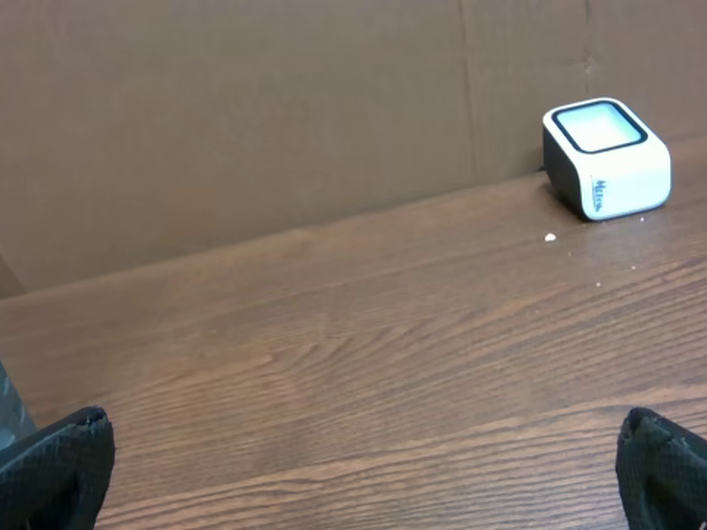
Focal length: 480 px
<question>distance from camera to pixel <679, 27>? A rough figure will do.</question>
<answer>55 cm</answer>
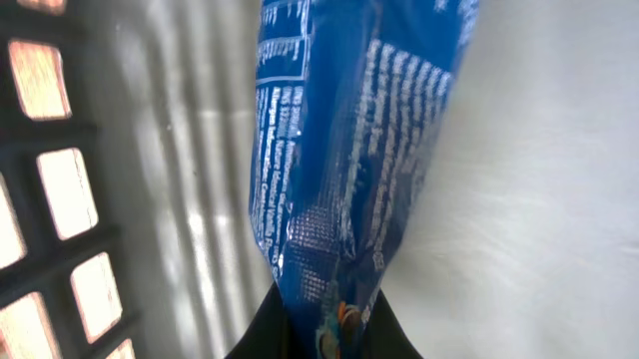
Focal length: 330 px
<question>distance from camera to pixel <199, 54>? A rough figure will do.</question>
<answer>10 cm</answer>
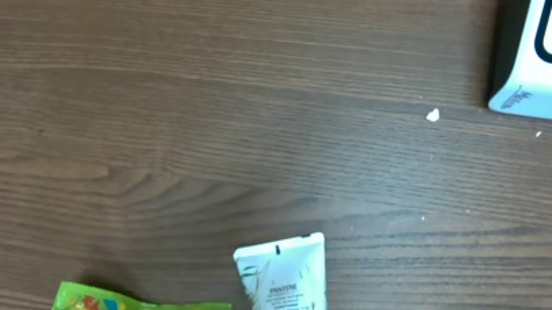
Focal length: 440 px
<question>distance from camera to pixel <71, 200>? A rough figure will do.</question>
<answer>39 cm</answer>
